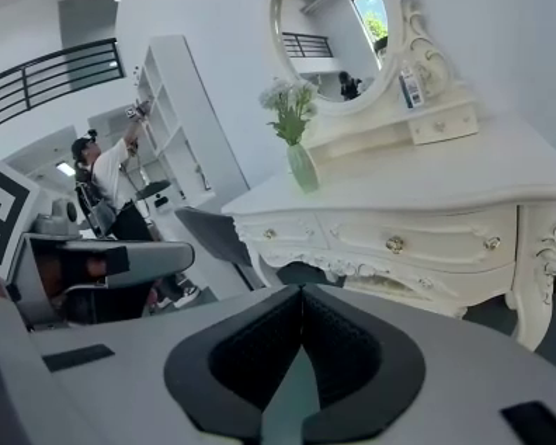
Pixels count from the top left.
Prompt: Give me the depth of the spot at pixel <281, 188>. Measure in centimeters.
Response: About 73.2 centimeters

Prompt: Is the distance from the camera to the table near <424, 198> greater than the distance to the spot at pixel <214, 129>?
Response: Nope

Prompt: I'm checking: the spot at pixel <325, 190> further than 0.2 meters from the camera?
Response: Yep

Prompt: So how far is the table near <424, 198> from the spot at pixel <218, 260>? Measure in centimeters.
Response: About 131.5 centimeters

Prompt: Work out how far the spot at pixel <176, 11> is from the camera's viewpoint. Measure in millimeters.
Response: About 999 millimeters

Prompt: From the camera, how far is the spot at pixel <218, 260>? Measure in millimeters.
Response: About 1407 millimeters

